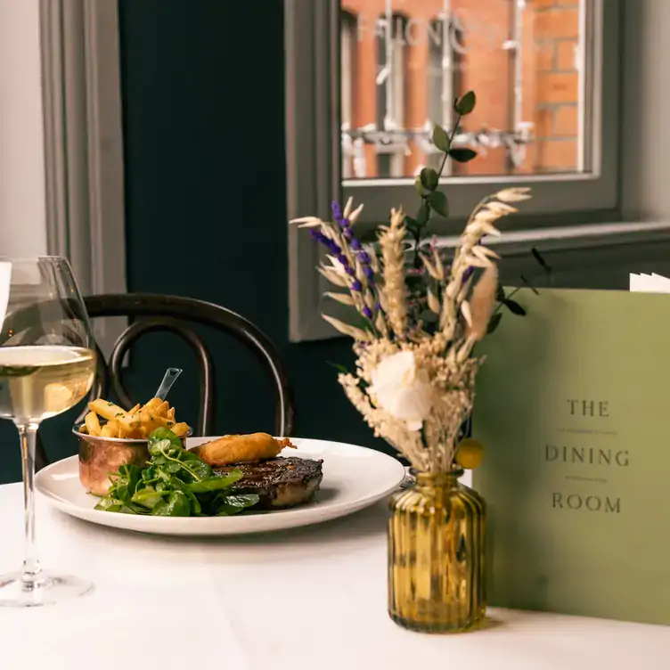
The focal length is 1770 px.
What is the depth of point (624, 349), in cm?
120.2
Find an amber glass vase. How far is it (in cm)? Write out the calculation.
Position in the image: (437, 554)
Edges: (437, 474), (437, 631)
Apparent size = 631 - 474 = 157 px
True size ≈ 10.6 cm
Distance = focal length · true size / apparent size = 1770 · 10.6 / 157 = 119.5 cm
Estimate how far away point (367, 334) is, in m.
1.179
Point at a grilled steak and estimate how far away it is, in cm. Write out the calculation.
Position in the image: (278, 481)
Edges: (214, 470), (320, 481)
Apparent size = √((320 - 214)² + (481 - 470)²) = 107 px
True size ≈ 8.5 cm
Distance = focal length · true size / apparent size = 1770 · 8.5 / 107 = 140.6 cm
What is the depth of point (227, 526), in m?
1.354
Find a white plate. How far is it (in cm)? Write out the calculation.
Position in the image: (329, 502)
Edges: (51, 504), (401, 480)
Apparent size = √((401 - 51)² + (504 - 480)²) = 351 px
True size ≈ 29.3 cm
Distance = focal length · true size / apparent size = 1770 · 29.3 / 351 = 147.8 cm
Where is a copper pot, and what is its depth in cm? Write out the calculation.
Position in the image: (108, 458)
Edges: (79, 469), (190, 430)
Apparent size = √((190 - 79)² + (469 - 430)²) = 118 px
True size ≈ 9.5 cm
Distance = focal length · true size / apparent size = 1770 · 9.5 / 118 = 142.5 cm
